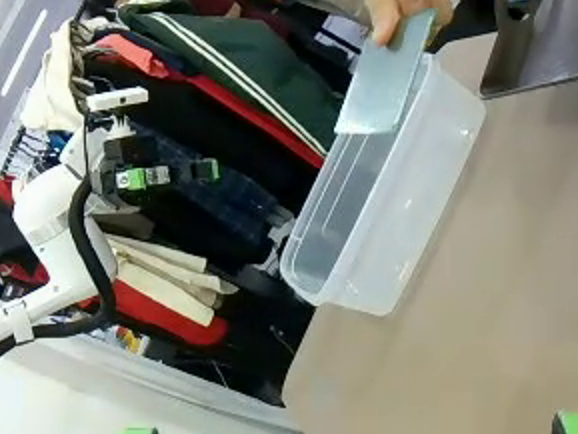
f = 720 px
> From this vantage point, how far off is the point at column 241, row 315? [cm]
224.0 centimetres.
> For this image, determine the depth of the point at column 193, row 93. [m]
1.938 metres.
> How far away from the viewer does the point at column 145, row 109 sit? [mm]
1935 millimetres.
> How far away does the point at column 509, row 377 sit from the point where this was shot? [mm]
601 millimetres.
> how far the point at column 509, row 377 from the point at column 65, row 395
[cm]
156.6 centimetres.
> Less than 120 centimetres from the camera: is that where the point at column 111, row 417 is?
No.
